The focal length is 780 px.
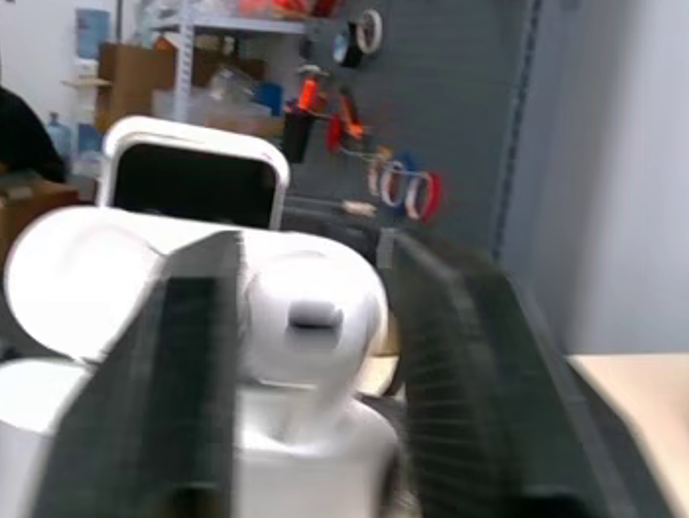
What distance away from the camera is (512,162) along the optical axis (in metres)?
1.052

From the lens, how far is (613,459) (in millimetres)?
67

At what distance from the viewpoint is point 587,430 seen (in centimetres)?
6.8

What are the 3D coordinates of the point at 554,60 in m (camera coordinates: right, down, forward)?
(0.267, -0.256, 1.030)

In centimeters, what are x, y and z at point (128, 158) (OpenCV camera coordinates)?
(-5.0, -2.4, 17.7)

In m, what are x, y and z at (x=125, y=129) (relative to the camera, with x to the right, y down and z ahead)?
(-0.053, -0.032, 0.184)

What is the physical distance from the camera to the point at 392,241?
0.097m

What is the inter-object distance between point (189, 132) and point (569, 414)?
14.4cm

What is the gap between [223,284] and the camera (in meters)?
0.076

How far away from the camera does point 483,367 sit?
0.070m

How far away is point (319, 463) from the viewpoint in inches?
4.46

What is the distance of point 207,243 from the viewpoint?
8.7cm

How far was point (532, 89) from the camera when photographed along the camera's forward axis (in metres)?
1.026
